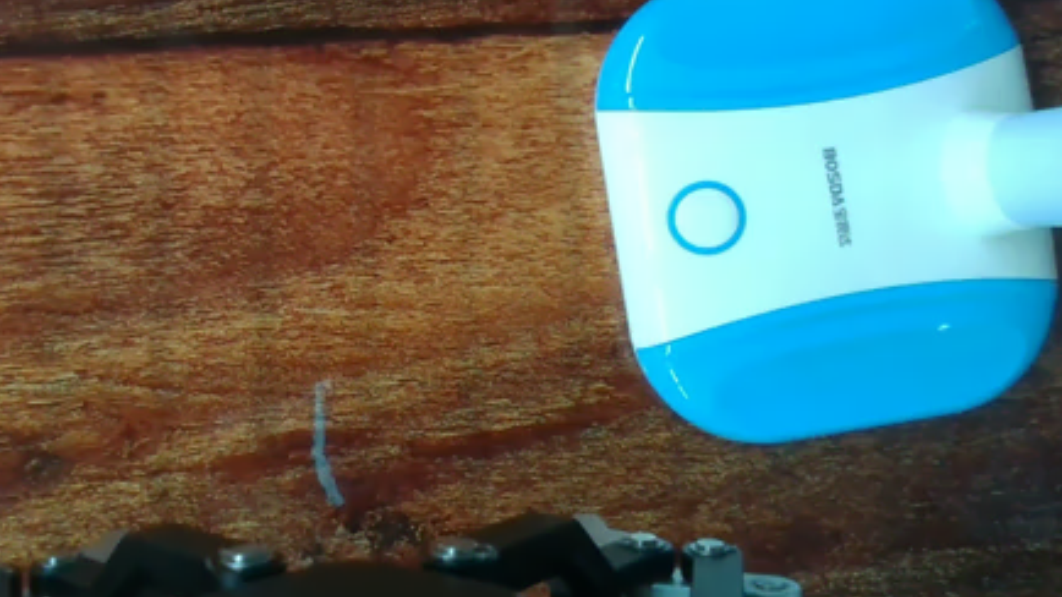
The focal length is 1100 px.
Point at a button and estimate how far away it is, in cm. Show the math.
Pixel: (703, 209)
Edge pixels: (669, 217), (745, 217)
Span in pixels = 745 - 669 = 76 px
Real span ≈ 2.7 cm
Depth = focal length × real span / span in pixels = 1100 × 2.7 / 76 = 39.1 cm
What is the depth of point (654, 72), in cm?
40.6
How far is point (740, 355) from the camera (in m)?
0.400
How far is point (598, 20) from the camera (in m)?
0.430
